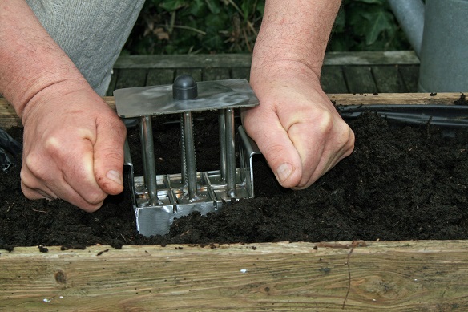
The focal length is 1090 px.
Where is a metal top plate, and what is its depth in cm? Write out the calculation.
Position in the image: (170, 105)
Edges: (115, 103), (253, 94)
Size in the image = sqrt((253 - 115)^2 + (103 - 94)^2) = 138 px
True size: about 11.1 cm
Depth = focal length * true size / size in the image = 1090 * 11.1 / 138 = 87.7 cm
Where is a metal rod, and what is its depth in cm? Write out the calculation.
Position in the image: (149, 159)
Edges: (145, 116), (153, 204)
Size in the image = sqrt((153 - 145)^2 + (204 - 116)^2) = 88 px
True size: about 7.3 cm
Depth = focal length * true size / size in the image = 1090 * 7.3 / 88 = 90.4 cm
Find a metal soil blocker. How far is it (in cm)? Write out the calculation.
Position in the image: (189, 180)
Edges: (165, 233), (205, 81)
Size in the image = sqrt((205 - 165)^2 + (233 - 81)^2) = 157 px
True size: about 13.0 cm
Depth = focal length * true size / size in the image = 1090 * 13.0 / 157 = 90.3 cm
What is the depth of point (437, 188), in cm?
92.4
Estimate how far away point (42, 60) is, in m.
0.904
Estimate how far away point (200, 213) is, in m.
0.886
